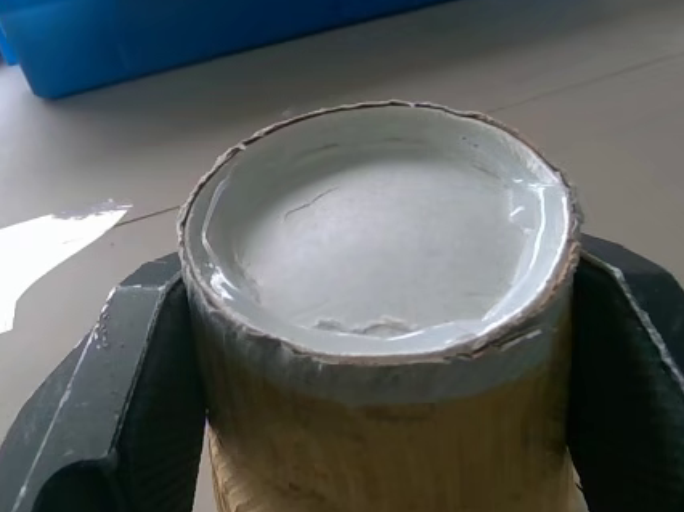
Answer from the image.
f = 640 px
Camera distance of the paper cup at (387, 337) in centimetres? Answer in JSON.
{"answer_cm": 6.9}
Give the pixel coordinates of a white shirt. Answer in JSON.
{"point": null}
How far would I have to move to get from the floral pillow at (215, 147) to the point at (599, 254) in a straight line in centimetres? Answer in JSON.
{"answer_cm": null}
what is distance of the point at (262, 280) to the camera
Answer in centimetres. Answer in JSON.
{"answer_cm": 7.9}
